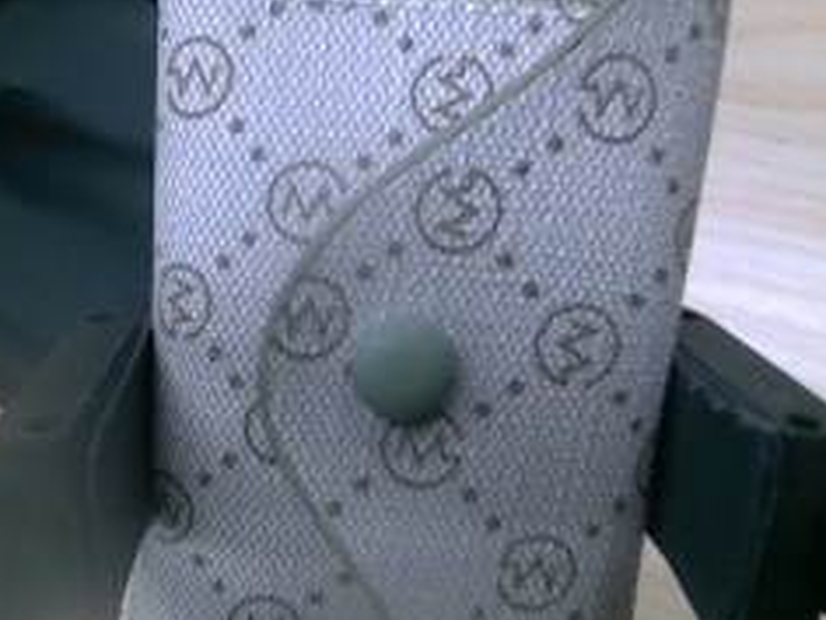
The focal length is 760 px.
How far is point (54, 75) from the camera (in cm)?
28.9
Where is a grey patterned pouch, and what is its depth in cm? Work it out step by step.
Position in the image: (432, 355)
Edges: (154, 313), (675, 343)
Apparent size = sqrt((675 - 154)^2 + (343 - 313)^2) = 522 px
Actual size: about 5.4 cm
Depth = focal length * actual size / apparent size = 760 * 5.4 / 522 = 7.9 cm
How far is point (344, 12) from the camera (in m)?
0.071
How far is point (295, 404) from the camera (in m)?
0.078
